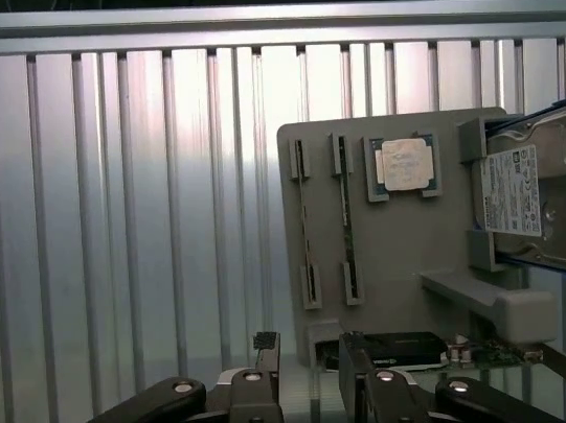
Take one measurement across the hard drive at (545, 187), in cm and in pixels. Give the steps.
Physical size ≈ 10.2 cm
Endpoints: (543, 266), (548, 111)
Apparent size = √((548 - 543)² + (266 - 111)²) = 155 px
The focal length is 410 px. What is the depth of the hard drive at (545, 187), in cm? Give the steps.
Distance = focal length × physical size / apparent size = 410 × 10.2 / 155 = 27.0 cm
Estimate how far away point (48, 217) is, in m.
0.365
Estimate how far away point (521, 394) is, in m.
0.383
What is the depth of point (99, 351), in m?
0.367
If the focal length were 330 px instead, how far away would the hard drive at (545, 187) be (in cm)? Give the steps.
Distance = focal length × physical size / apparent size = 330 × 10.2 / 155 = 21.7 cm
